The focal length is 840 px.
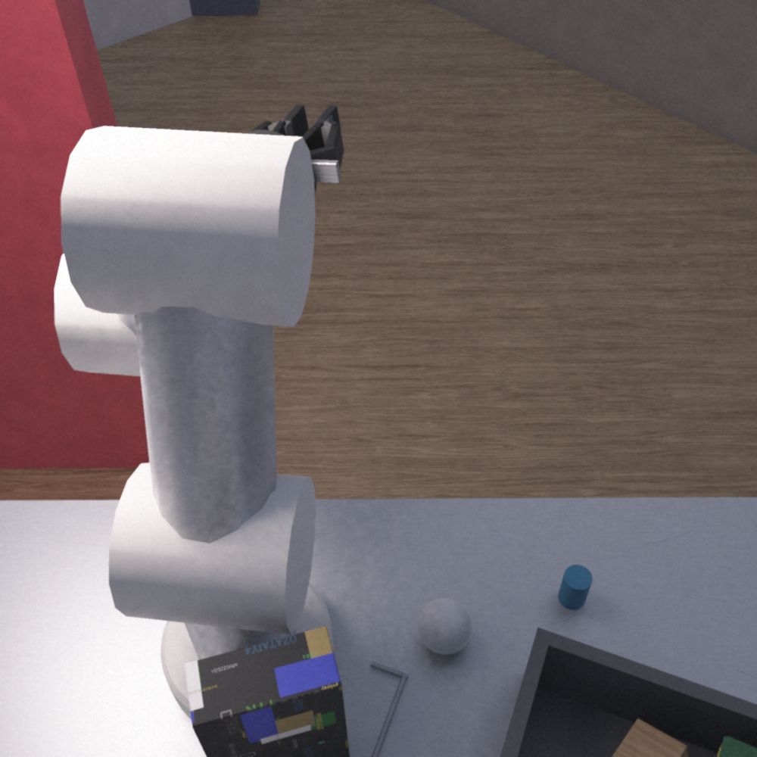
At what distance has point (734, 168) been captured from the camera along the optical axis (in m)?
2.614

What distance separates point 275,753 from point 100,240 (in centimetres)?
32.7

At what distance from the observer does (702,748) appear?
617 mm

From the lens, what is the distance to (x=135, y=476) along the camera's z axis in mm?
532

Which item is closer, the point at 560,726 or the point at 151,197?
the point at 151,197

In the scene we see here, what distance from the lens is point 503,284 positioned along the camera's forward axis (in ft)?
7.413

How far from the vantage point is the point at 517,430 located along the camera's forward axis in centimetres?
191.8

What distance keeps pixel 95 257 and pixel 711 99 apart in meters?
2.708

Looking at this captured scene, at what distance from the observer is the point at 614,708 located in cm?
62.6

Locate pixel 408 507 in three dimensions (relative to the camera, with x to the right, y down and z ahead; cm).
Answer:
(2.7, 11.8, 76.6)

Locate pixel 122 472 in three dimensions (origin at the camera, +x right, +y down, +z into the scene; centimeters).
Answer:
(-56.6, 20.8, 185.2)

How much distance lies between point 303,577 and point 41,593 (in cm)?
28.6

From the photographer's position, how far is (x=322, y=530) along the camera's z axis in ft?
2.463

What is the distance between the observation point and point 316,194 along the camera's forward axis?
8.360 feet

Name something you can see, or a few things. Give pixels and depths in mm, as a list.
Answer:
- cylinder (574, 587): 672 mm

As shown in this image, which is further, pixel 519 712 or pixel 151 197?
pixel 519 712

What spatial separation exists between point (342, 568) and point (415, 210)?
189.1cm

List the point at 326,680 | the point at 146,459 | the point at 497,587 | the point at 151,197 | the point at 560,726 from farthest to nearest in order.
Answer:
the point at 146,459
the point at 497,587
the point at 560,726
the point at 326,680
the point at 151,197
